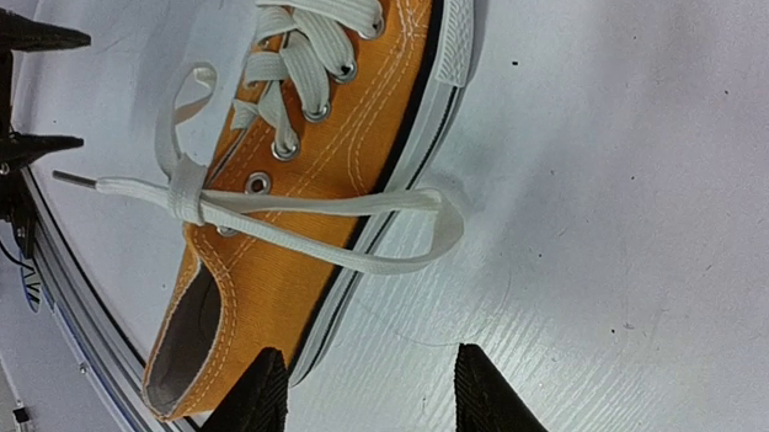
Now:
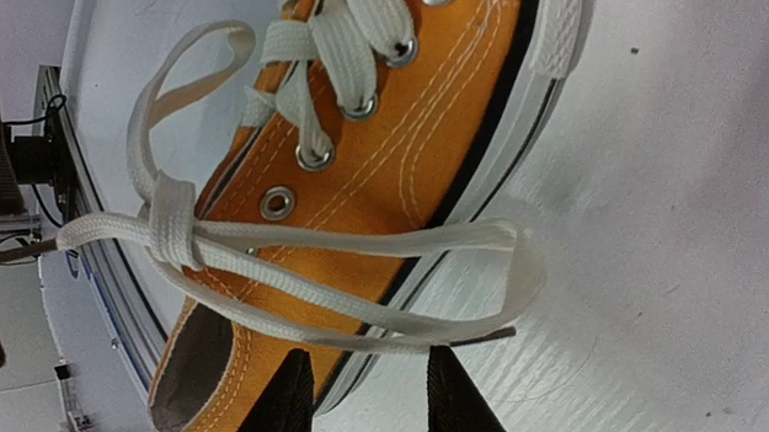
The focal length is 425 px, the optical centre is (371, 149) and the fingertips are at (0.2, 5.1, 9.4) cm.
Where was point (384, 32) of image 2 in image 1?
[334, 58]
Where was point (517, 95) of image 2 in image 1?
[427, 98]
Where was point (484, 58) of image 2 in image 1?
[402, 73]
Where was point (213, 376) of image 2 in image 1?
[201, 350]
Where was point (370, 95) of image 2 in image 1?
[325, 103]
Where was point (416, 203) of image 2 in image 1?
[361, 179]
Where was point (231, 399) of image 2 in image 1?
[221, 365]
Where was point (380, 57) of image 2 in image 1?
[331, 75]
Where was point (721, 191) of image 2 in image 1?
[588, 157]
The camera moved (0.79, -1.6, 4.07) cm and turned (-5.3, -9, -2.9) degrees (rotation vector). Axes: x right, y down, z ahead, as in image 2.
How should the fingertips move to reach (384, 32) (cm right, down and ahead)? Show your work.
Same point in image 1: (334, 58)
Lens distortion: too large to triangulate
Depth by eye ≈ 9.2 cm
Right of the camera = (x − centre x) × depth ÷ focal length = (384 − 371) × 9.2 ÷ 425 = 0.3 cm
Down from the camera = (y − centre y) × depth ÷ focal length = (32 − 149) × 9.2 ÷ 425 = -2.5 cm
Offset = (right, down, depth) − fingertips = (0.3, -2.5, 9.2) − (0.2, 5.1, 9.4) = (0.1, -7.6, -0.2) cm
Would the fingertips close on that exact spot? no
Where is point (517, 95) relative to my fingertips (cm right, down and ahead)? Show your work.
Same point in image 1: (427, 98)
Lens distortion: small
With the camera's turn undone = (427, 98) rotated by (5.3, 9, 2.9) degrees = (502, 60)
Disparity in y = 60 − 95 = -35 px
Pixels from centre = 60 − 149 = -89 px
Depth = (focal length × move down − pixels from centre × move ahead) ÷ disparity = (425 × (-1.6) − (-89) × 4.07) ÷ (-35) = (-680 − (-362.23)) ÷ (-35) = -317.77 ÷ (-35) = 9.1 cm
Right of the camera ≈ 3.3 cm
Down from the camera ≈ -1.2 cm
Offset = (right, down, depth) − fingertips = (3.3, -1.2, 9.1) − (0.2, 5.1, 9.4) = (3.1, -6.3, -0.3) cm
Would the fingertips close on that exact spot? no
